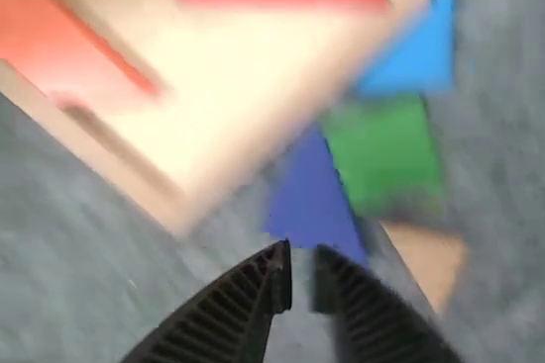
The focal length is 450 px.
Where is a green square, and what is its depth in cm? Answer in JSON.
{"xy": [381, 150], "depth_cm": 15.8}
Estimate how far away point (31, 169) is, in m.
0.161
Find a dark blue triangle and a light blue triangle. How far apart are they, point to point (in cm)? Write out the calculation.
Dark blue triangle: pixel (312, 200), depth ≈ 16.2 cm
Light blue triangle: pixel (416, 51), depth ≈ 14.7 cm
Difference in the image plane ≈ 6.0 cm
Depth difference = 16.2 - 14.7 = 1.5 cm
Straight-line distance = √(difference in the image plane² + depth difference²) = √(6.0² + 1.5²) = 6.2 cm
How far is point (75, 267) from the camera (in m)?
0.173
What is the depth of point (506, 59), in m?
0.155
